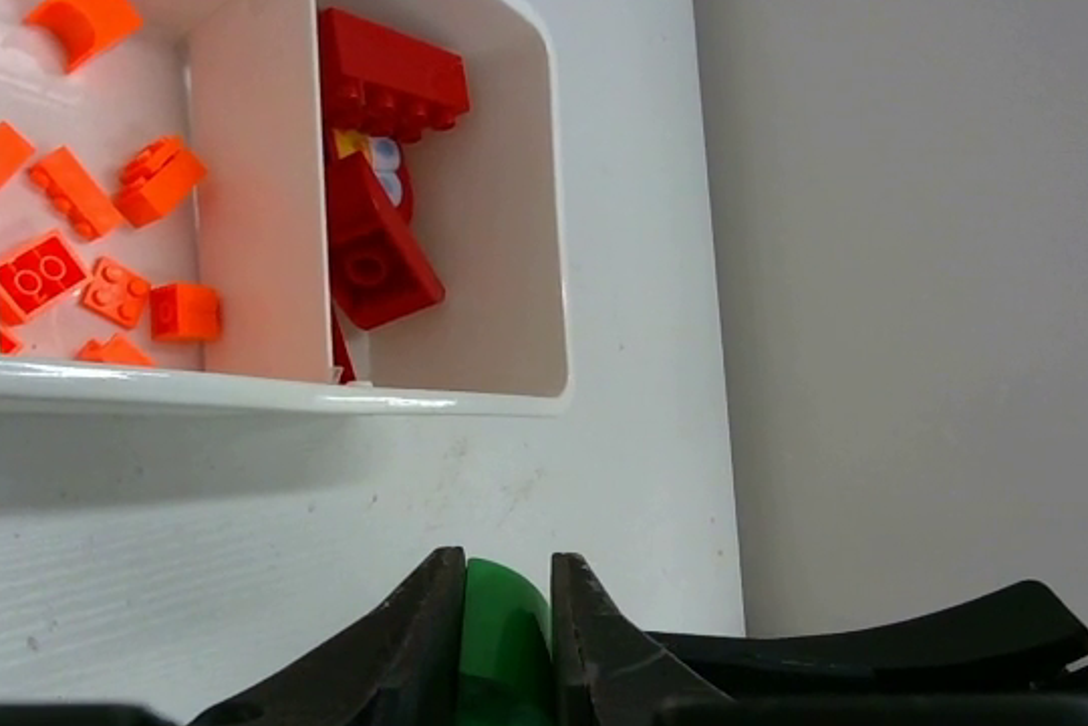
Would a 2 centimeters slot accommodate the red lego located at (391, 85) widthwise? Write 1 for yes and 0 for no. 0
